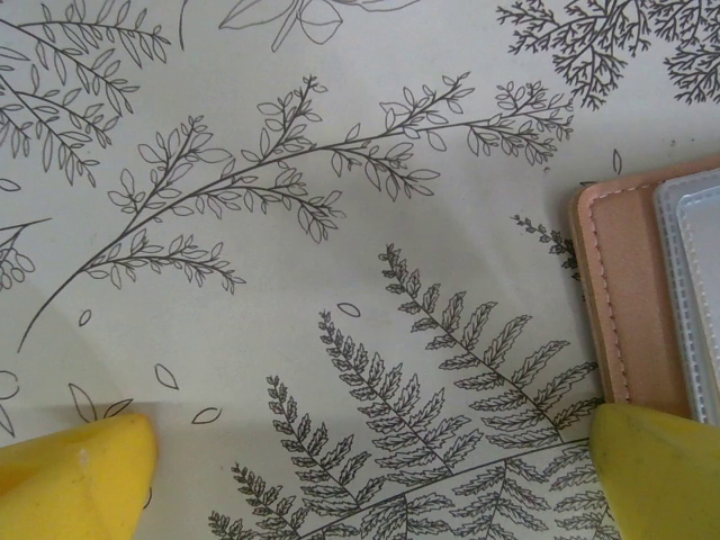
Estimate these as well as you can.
(1) Is the reddish-brown stitched-leather card holder at (613, 219) at a distance of less than 3 cm from the tips of the gripper fingers? Yes or no?
Solution: No
